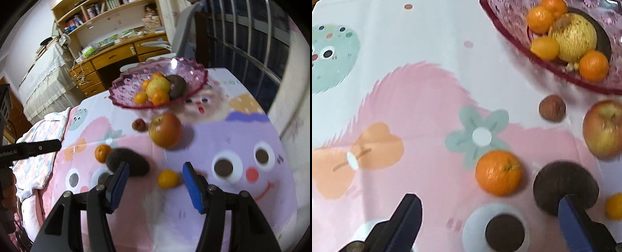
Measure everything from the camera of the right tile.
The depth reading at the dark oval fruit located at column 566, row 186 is twenty centimetres.
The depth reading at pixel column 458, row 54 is thirty centimetres.
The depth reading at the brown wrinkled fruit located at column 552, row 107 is twenty-six centimetres.
